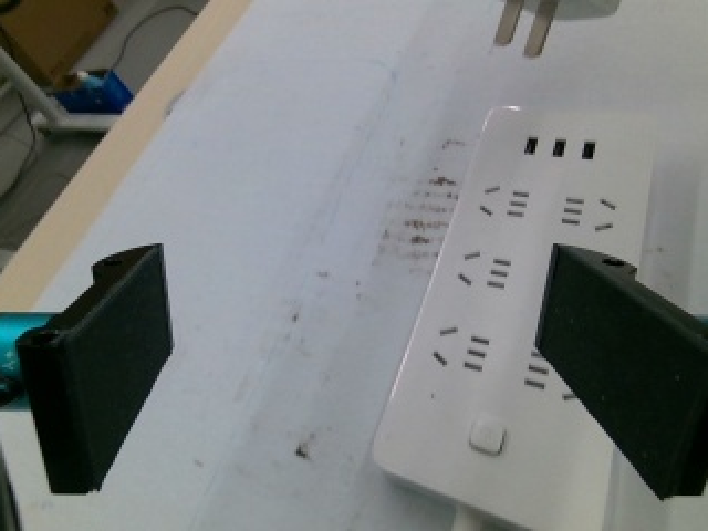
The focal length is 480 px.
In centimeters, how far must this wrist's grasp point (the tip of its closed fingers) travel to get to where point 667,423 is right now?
6.3

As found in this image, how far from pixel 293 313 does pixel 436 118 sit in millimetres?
169

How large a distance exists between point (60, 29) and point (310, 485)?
259.5cm

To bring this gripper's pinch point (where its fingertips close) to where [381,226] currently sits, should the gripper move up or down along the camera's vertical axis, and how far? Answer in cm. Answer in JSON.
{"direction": "up", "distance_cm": 3.2}

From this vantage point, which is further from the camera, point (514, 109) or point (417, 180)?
point (417, 180)

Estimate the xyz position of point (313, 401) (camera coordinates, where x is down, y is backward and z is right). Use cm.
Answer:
(7.2, -25.3, -2.2)

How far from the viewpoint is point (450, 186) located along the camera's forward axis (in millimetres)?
305

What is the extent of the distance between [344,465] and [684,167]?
24.1 centimetres

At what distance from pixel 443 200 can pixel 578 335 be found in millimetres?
209

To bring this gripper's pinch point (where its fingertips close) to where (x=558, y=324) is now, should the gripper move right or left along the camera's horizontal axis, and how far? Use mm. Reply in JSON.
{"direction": "right", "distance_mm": 45}

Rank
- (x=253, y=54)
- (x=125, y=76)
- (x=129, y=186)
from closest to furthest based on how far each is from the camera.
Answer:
(x=129, y=186) → (x=253, y=54) → (x=125, y=76)

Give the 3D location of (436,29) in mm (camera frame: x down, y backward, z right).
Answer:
(-189, -390, 66)

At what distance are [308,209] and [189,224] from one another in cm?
9.3

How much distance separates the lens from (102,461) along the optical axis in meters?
0.073

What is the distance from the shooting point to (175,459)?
25.2cm

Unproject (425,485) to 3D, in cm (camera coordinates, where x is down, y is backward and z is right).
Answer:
(8.7, -19.2, 2.8)

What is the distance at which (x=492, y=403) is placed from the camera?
204 millimetres

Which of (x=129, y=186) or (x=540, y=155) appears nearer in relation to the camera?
(x=540, y=155)

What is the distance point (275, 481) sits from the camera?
235mm

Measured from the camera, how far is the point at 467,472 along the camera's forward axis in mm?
192

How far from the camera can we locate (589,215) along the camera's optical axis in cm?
24.1

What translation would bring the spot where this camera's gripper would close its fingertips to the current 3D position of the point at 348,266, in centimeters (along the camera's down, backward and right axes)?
(-0.7, -17.8, -0.3)

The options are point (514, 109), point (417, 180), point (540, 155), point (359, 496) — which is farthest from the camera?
point (417, 180)

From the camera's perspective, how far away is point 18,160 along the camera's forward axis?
1.821 m

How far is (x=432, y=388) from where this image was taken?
21.3 cm

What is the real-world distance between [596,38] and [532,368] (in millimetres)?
256

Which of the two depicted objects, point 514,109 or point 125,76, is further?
point 125,76
